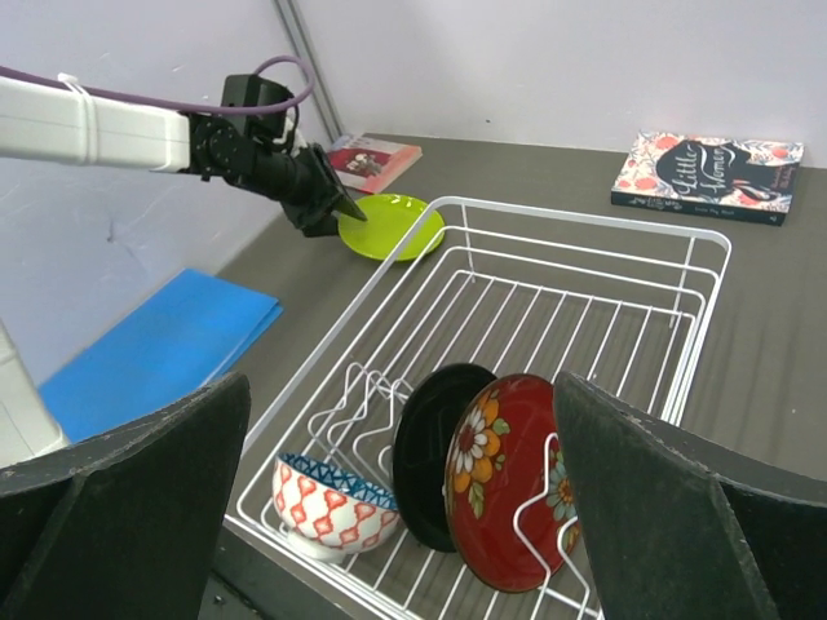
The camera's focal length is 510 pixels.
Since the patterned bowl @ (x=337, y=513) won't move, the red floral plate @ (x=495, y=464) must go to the left in the image to meet it.
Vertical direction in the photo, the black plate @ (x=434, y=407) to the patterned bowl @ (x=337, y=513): down.
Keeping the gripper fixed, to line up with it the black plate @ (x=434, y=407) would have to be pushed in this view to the left.
